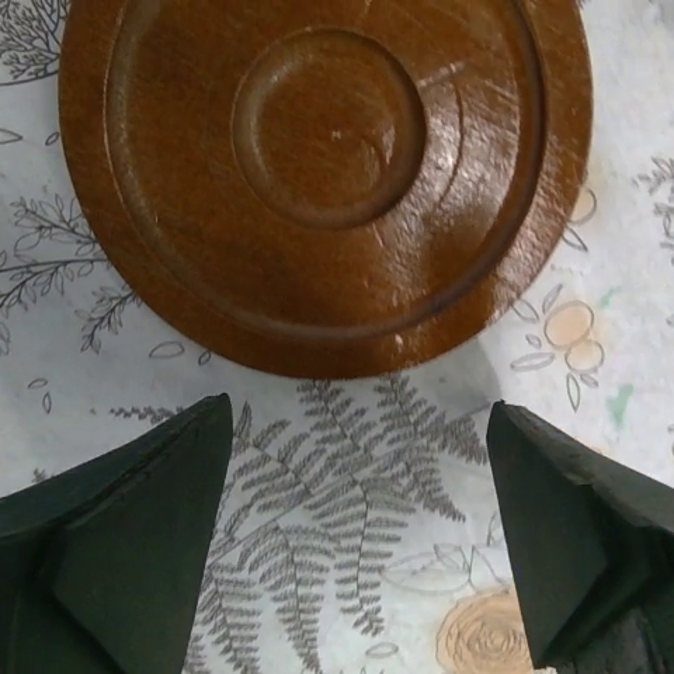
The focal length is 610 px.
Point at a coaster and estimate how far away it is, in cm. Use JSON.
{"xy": [326, 150], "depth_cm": 13.1}
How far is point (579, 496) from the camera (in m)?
0.088
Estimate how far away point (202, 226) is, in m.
0.132
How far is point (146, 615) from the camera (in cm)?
9.4
